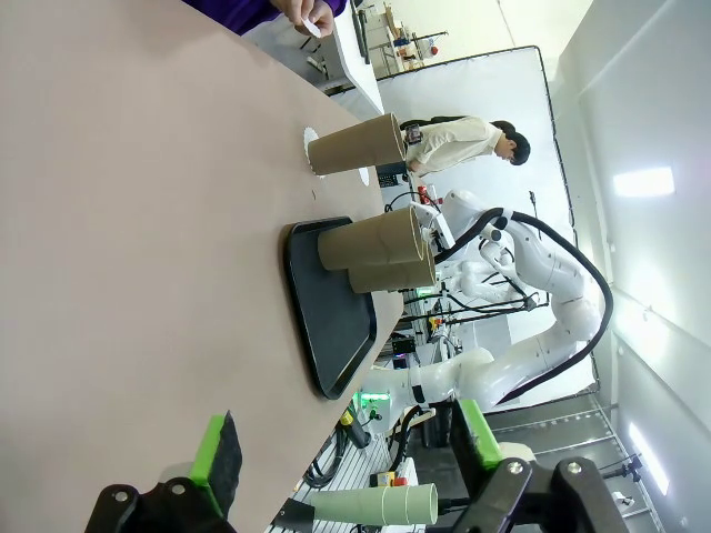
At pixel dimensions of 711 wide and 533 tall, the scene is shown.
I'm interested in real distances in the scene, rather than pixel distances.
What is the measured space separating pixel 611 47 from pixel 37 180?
155.02 inches

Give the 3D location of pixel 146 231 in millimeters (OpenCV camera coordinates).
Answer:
(-163, -34, 295)

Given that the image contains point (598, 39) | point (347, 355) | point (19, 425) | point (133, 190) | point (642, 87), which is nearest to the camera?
point (19, 425)

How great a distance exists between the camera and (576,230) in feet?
11.981

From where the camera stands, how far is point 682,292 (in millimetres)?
2246

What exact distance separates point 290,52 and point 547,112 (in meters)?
2.293

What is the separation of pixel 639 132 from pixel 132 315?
3589 millimetres

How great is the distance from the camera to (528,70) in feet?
10.099

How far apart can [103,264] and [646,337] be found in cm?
377.5

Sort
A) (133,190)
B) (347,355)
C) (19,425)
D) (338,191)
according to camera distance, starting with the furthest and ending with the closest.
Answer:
(338,191) → (347,355) → (133,190) → (19,425)

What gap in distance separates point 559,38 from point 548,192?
1.754m

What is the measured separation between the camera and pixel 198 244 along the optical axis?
14.20 inches

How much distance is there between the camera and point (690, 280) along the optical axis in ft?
7.033

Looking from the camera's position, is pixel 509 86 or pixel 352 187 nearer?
pixel 352 187

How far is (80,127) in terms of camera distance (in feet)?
0.771

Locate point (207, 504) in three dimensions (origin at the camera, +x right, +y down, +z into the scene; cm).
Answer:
(-3.6, 5.9, 8.7)

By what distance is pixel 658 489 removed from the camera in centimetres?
201.5

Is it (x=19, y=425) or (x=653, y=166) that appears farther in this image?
(x=653, y=166)

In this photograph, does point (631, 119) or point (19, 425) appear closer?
point (19, 425)

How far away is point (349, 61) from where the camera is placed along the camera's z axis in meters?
1.288

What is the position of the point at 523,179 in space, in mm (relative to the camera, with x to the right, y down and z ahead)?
(1565, -849, 3325)

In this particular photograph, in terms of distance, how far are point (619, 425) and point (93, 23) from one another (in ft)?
14.733

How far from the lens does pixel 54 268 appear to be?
0.206 meters
